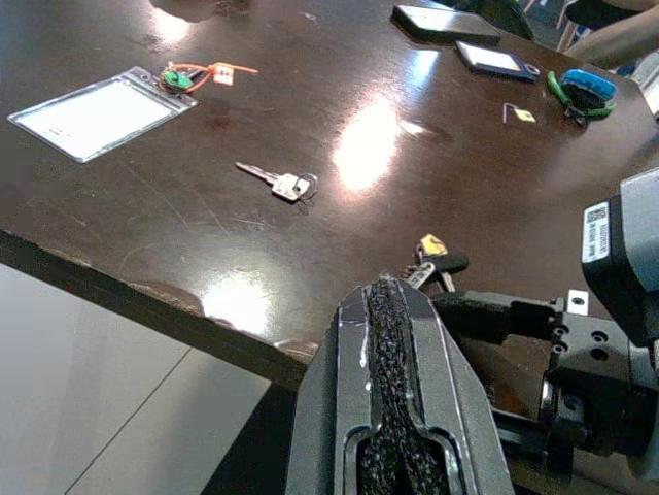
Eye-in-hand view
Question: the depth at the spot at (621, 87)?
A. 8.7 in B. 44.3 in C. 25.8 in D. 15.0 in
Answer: C

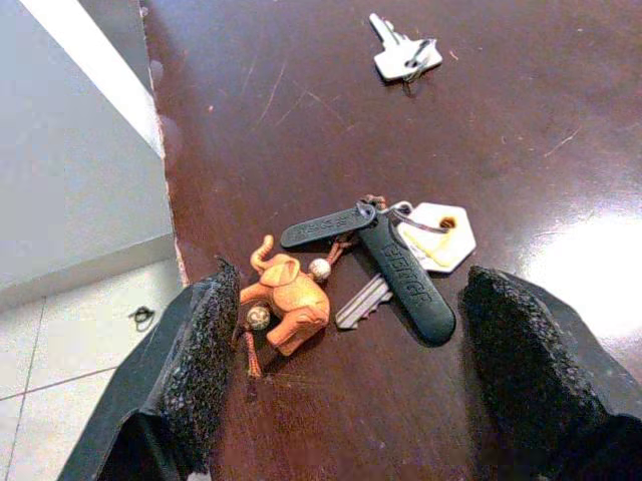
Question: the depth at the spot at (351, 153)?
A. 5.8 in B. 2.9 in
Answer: A

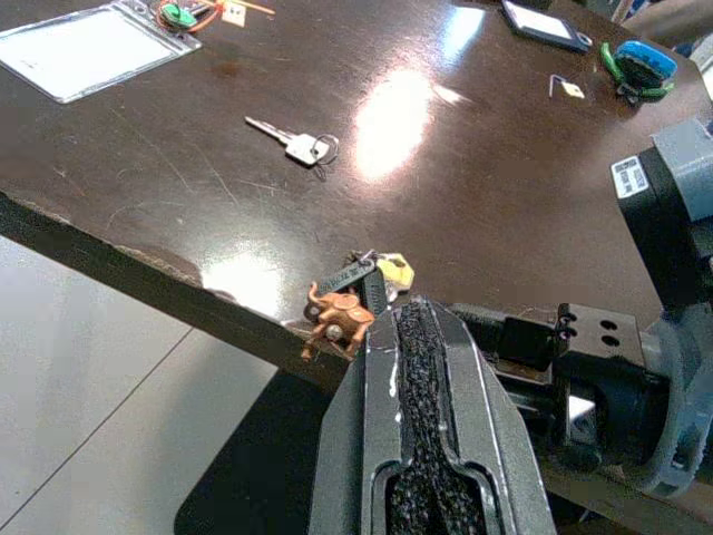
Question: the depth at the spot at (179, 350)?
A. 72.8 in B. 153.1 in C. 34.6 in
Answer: C

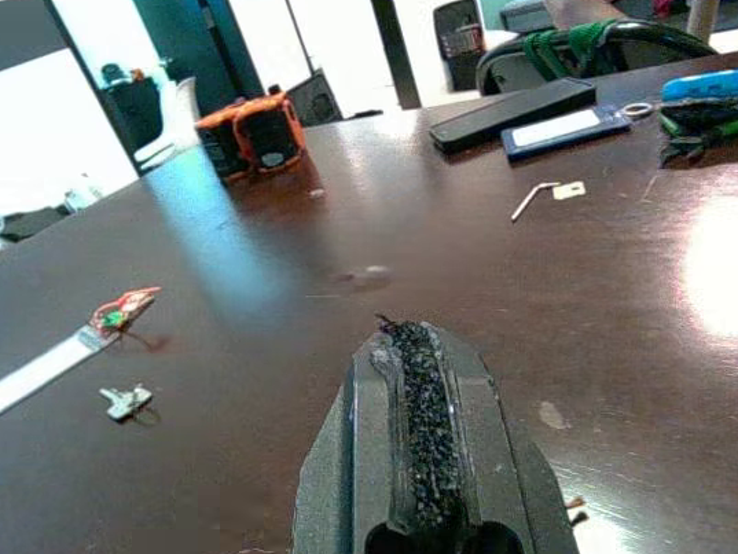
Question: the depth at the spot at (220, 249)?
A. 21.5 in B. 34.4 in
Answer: A

